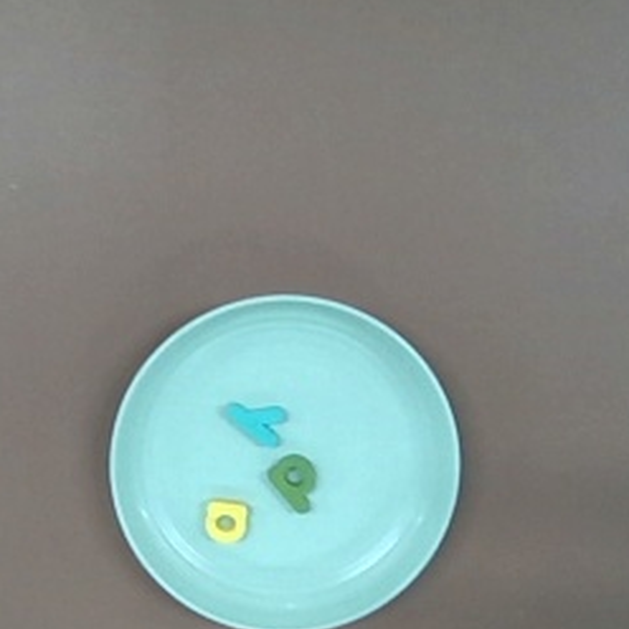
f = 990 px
The z-distance from the camera to the blue plate near (x=287, y=440) is 22.7 in.
The blue plate near (x=287, y=440) measures 7.8 in across.
